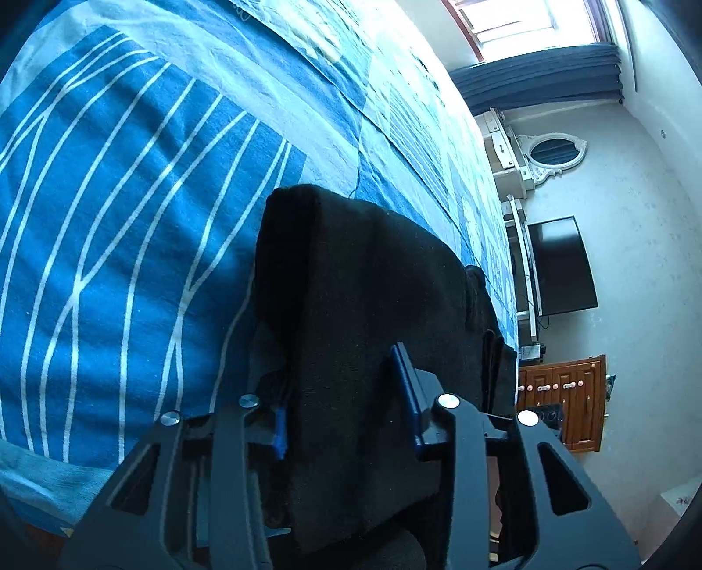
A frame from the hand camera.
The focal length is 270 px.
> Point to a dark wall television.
(561, 267)
